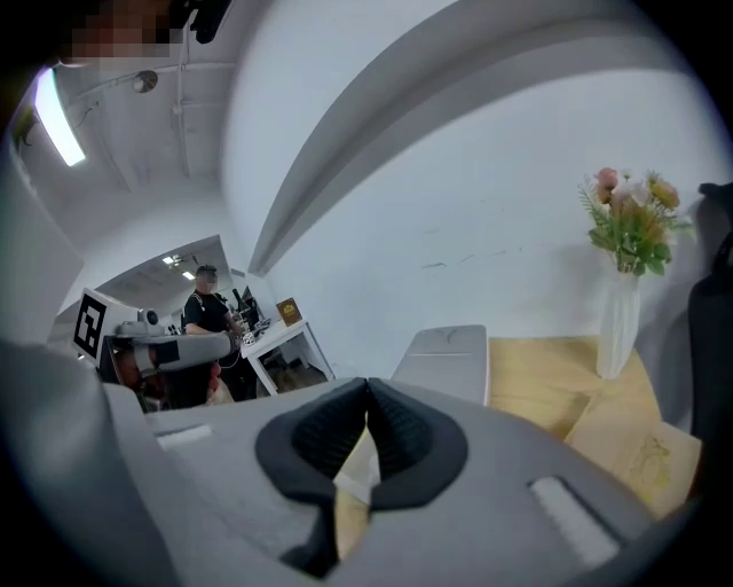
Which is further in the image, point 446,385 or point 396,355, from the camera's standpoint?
point 396,355

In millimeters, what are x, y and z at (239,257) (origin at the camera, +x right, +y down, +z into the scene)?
(-1761, -486, 2074)

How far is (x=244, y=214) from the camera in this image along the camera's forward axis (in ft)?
4.106

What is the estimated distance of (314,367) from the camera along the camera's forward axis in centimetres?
211.0

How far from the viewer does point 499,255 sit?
0.376 meters

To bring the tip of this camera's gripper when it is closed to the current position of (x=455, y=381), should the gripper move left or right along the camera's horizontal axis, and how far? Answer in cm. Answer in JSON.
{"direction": "right", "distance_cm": 17.7}

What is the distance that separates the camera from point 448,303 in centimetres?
53.1

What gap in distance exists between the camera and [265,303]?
7.333ft

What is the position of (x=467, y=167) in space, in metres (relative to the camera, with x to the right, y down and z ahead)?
(0.258, -0.315, 0.345)

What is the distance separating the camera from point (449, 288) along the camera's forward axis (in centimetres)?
51.0

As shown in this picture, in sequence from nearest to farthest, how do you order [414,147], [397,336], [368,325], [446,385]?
[446,385] < [414,147] < [397,336] < [368,325]

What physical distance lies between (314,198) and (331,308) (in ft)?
2.170

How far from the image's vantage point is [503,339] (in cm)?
42.9

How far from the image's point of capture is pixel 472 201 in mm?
374

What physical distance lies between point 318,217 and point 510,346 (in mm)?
953

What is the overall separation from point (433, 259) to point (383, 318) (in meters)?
0.374

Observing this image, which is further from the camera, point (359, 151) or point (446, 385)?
point (359, 151)

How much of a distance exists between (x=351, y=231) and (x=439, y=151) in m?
0.449

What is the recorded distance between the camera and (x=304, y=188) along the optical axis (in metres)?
0.768

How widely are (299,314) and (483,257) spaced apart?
1.547 metres

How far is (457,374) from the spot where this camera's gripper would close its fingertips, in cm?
29.1

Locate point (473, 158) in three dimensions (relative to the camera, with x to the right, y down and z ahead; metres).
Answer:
(0.268, -0.333, 0.326)

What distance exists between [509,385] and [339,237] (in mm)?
809

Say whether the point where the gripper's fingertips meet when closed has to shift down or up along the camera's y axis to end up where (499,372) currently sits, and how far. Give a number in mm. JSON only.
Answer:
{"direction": "down", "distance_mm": 143}

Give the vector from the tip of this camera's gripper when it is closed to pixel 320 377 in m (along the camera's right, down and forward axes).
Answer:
(-0.534, 0.951, 1.763)

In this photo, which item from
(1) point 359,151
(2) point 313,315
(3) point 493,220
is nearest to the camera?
(3) point 493,220

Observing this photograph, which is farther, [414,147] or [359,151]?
[359,151]
